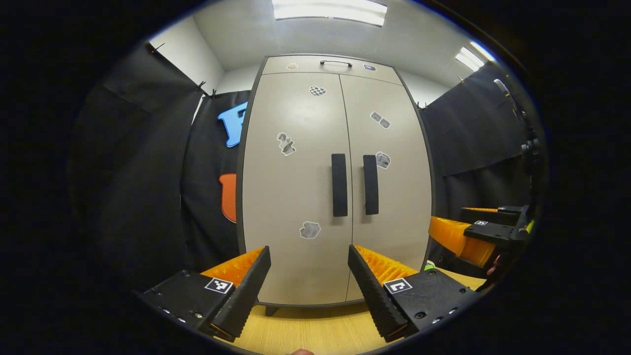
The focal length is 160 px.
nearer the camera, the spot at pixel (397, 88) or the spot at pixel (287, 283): the spot at pixel (287, 283)
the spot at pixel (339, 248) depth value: 322 millimetres
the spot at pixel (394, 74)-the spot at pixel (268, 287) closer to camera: the spot at pixel (268, 287)
